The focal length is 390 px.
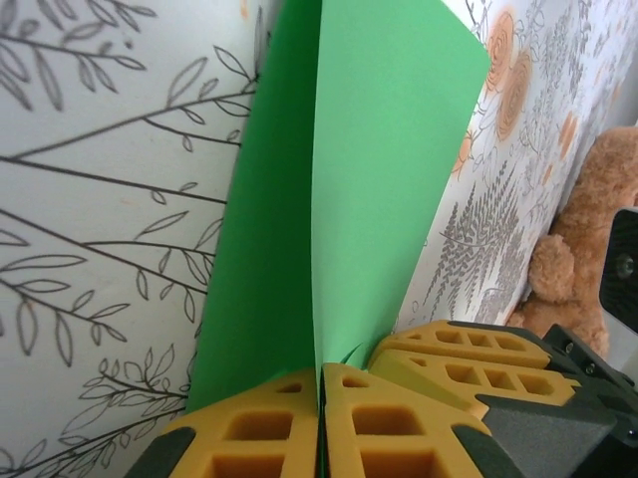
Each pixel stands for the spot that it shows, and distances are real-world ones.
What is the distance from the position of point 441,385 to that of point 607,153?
39.6 centimetres

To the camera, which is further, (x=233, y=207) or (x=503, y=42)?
(x=503, y=42)

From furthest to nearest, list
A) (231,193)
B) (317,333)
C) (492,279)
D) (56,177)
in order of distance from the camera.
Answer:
(492,279) > (317,333) > (231,193) > (56,177)

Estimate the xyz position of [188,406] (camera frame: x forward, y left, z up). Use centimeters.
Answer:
(8.1, 2.6, -3.5)

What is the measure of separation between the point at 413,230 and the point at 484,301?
19.5 cm

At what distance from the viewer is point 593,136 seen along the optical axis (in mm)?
496

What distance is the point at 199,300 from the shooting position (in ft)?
0.244

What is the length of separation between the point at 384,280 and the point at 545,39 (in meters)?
0.155

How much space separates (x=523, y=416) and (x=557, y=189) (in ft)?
1.216

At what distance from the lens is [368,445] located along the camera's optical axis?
0.059 metres

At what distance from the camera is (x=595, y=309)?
43.3 centimetres

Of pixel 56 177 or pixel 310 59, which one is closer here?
pixel 56 177

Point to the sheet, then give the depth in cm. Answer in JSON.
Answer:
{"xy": [349, 179], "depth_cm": 9.7}

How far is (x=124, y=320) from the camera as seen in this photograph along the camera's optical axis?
0.207 feet

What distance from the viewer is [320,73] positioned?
7.6cm

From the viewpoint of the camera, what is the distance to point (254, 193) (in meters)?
0.075

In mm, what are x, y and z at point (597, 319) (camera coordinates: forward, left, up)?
(426, -311, -88)

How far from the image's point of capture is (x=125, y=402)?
6.9 cm
